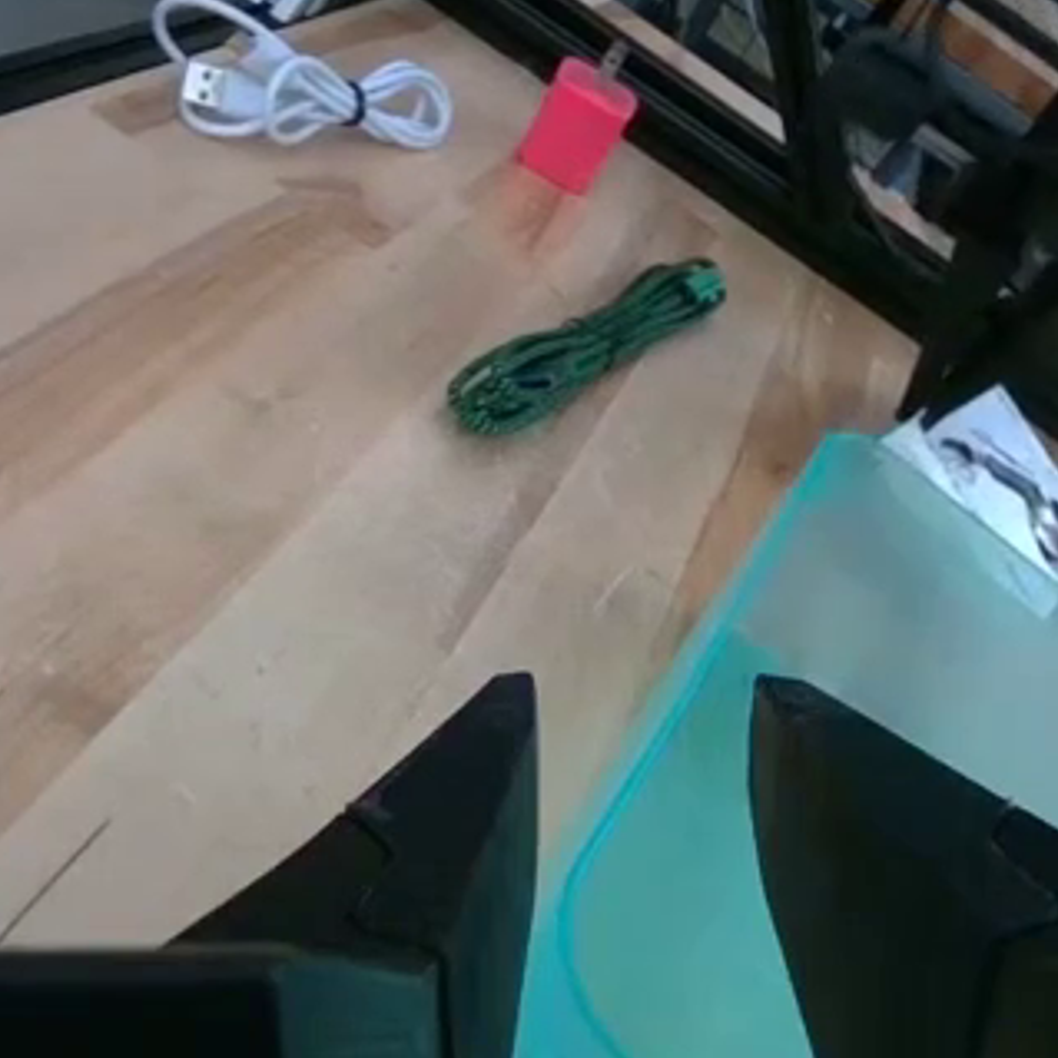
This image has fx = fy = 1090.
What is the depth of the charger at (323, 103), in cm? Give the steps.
True size ≈ 9.9 cm
Endpoints: (164, 52), (439, 140)
Size in the image = √((439 - 164)² + (140 - 52)²) = 289 px
Depth = focal length · true size / size in the image = 1090 · 9.9 / 289 = 37.3 cm
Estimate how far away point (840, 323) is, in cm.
49.4
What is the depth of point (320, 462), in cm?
27.1
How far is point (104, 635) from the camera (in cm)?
21.1
